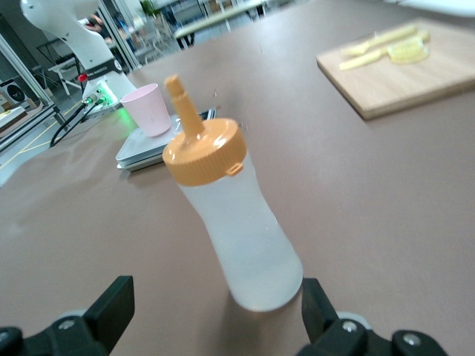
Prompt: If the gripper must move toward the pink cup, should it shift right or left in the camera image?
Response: left

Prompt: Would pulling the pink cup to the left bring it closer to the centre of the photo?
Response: no

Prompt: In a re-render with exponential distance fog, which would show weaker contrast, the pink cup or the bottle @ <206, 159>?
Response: the pink cup

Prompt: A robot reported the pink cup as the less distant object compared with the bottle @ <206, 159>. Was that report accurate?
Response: no

